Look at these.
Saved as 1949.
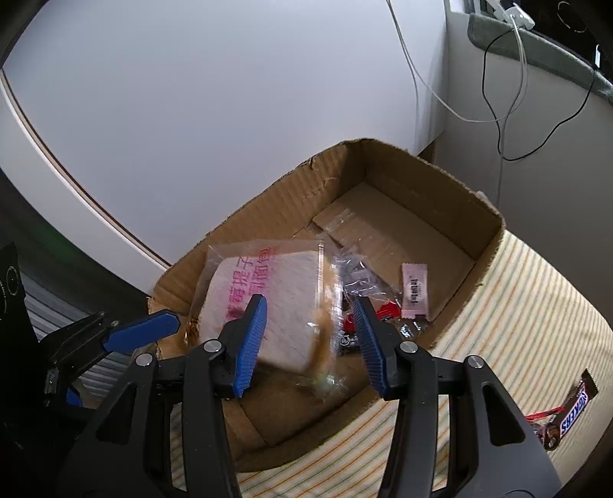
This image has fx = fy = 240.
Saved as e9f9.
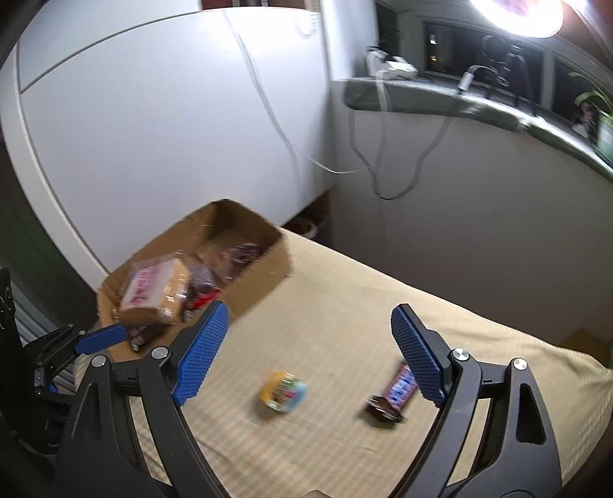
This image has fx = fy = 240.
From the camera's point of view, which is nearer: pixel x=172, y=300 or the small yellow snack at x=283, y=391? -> The small yellow snack at x=283, y=391.
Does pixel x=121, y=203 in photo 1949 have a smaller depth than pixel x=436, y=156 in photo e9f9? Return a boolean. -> True
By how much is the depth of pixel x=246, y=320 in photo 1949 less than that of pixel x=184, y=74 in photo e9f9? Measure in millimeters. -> 169 mm.
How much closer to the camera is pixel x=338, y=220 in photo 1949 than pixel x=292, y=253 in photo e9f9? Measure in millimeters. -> 106 mm.
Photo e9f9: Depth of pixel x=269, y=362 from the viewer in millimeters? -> 227 mm.
